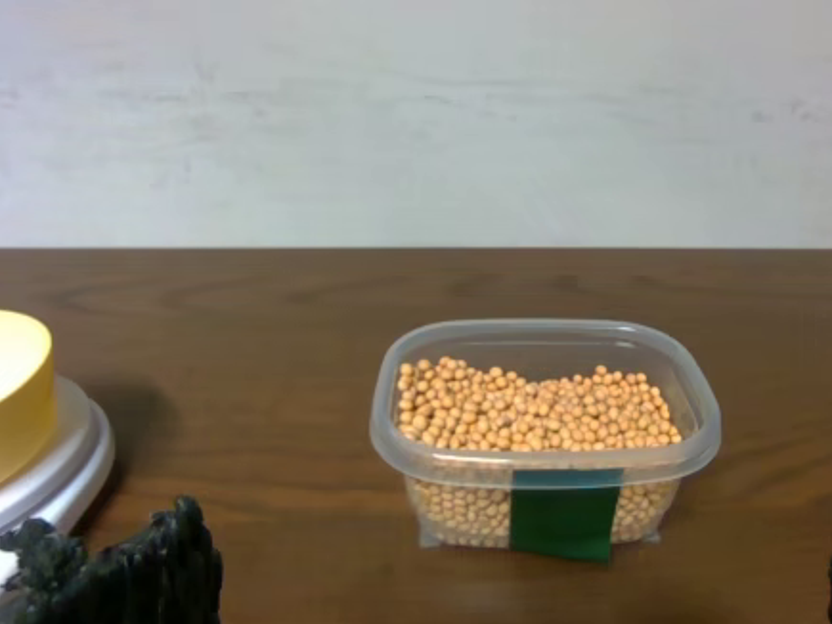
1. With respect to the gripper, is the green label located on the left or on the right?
Right!
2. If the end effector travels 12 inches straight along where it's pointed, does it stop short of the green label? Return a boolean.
false
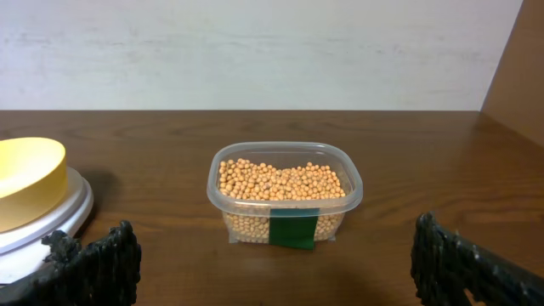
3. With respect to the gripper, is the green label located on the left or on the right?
Right!
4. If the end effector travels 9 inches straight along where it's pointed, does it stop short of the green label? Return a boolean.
false
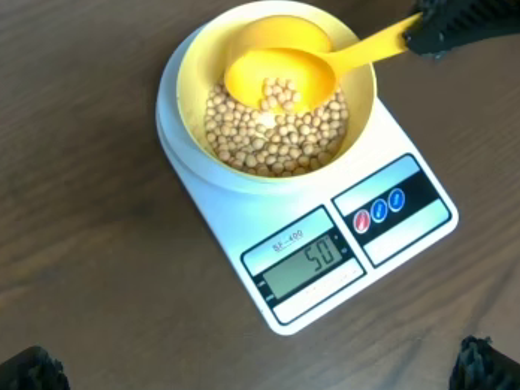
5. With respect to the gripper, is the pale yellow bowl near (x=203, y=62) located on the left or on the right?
Left!
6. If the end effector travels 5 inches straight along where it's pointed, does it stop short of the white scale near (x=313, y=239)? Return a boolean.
true
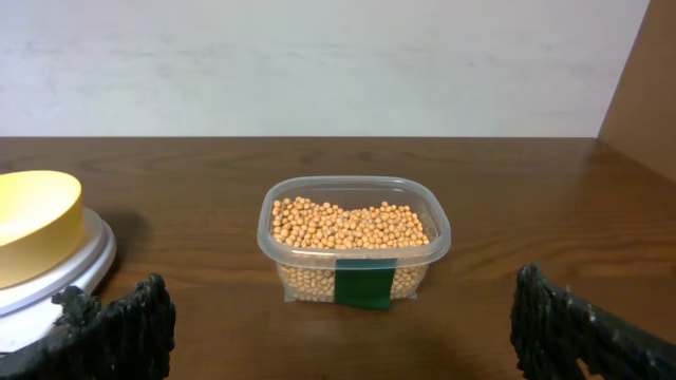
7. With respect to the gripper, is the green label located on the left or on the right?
Right!
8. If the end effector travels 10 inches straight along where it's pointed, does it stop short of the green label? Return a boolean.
false
